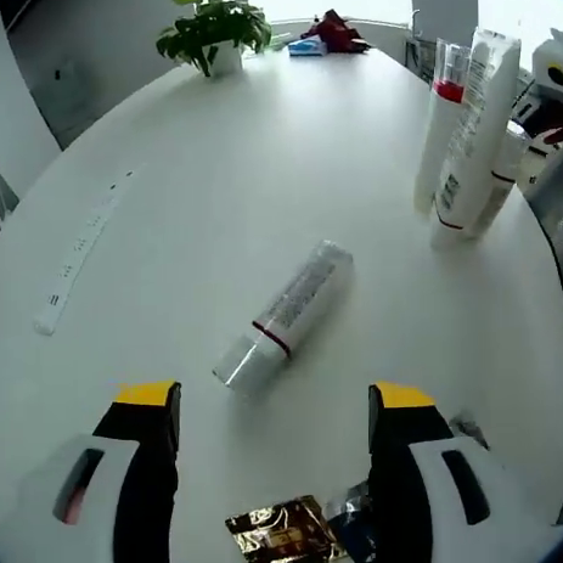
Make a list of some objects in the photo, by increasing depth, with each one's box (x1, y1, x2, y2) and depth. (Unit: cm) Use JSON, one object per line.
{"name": "white tube", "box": [213, 241, 353, 393], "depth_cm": 15.0}
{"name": "white paper strip", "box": [34, 171, 135, 336], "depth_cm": 27.0}

